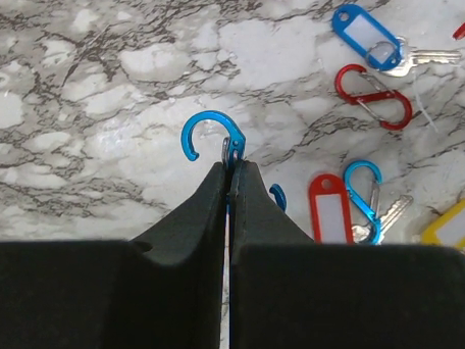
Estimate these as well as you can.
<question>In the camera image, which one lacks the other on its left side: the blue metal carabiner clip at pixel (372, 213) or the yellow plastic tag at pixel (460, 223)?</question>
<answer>the blue metal carabiner clip</answer>
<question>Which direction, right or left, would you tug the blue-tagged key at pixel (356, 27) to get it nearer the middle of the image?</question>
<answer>left</answer>
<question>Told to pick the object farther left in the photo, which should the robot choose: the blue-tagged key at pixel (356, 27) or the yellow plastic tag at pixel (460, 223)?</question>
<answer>the blue-tagged key</answer>
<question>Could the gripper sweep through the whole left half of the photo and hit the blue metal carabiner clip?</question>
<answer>no</answer>
